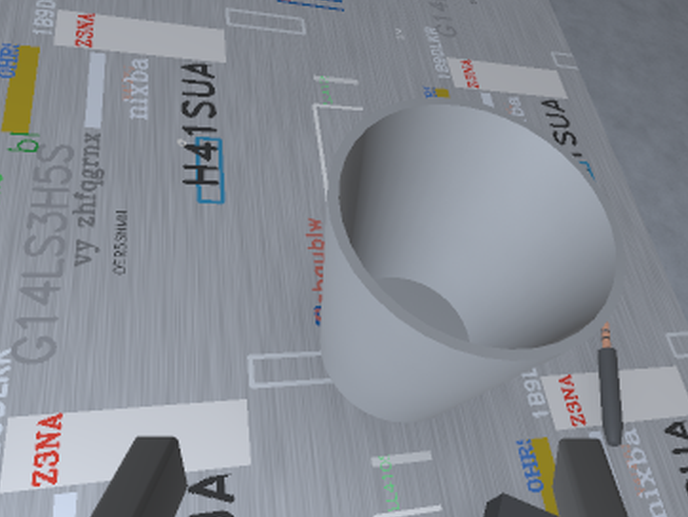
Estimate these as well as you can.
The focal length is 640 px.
Input: At what distance from the camera does the surface at (561, 92) appear?
a: 63 centimetres
b: 35 centimetres
c: 11 centimetres
d: 19 centimetres
Output: b: 35 centimetres
Input: Give the depth of the plug at (611, 390) relative to the camera.
a: 24 centimetres
b: 16 centimetres
Output: a: 24 centimetres
Input: need distance the surface at (519, 358) to the plug at (611, 390)
a: 6 centimetres
b: 3 centimetres
c: 12 centimetres
Output: c: 12 centimetres
Input: Not the pixel distance, the real one: how far is the surface at (405, 276) from the surface at (420, 514)?
a: 9 centimetres
b: 37 centimetres
c: 14 centimetres
d: 23 centimetres
Output: a: 9 centimetres
Input: Depth estimate for the surface at (519, 358), please.
a: 8 centimetres
b: 15 centimetres
Output: b: 15 centimetres
Input: Is it the surface at (420, 514) or the surface at (405, 276) that's closer to the camera?
a: the surface at (420, 514)
b: the surface at (405, 276)
Output: a: the surface at (420, 514)
